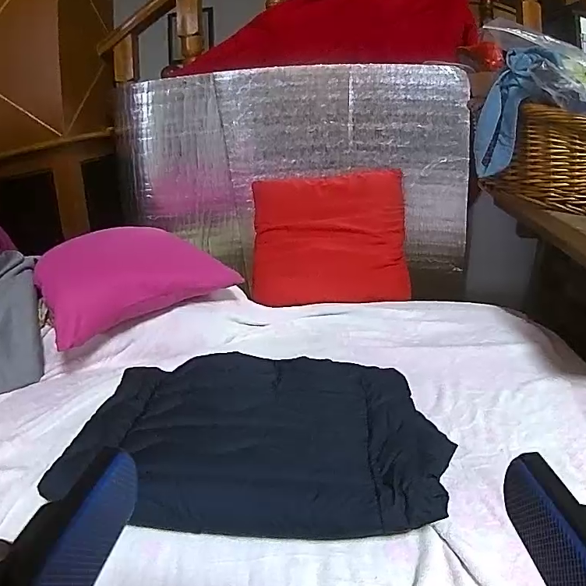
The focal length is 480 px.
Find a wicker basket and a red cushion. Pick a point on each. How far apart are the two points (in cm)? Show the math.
Wicker basket: pixel (558, 157), depth ≈ 82.8 cm
Red cushion: pixel (332, 234), depth ≈ 121.6 cm
Offset across the image ≈ 45.2 cm
Depth offset = 121.6 - 82.8 = 38.8 cm
Distance = sqrt(offset across the image^2 + depth offset^2) = sqrt(45.2^2 + 38.8^2) = 59.6 cm
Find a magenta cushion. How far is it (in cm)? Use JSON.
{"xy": [129, 273], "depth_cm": 90.0}
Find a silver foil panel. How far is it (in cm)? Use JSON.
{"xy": [308, 125], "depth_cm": 124.1}
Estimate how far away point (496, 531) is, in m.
0.492
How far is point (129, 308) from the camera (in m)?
0.883
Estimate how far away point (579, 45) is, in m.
1.123
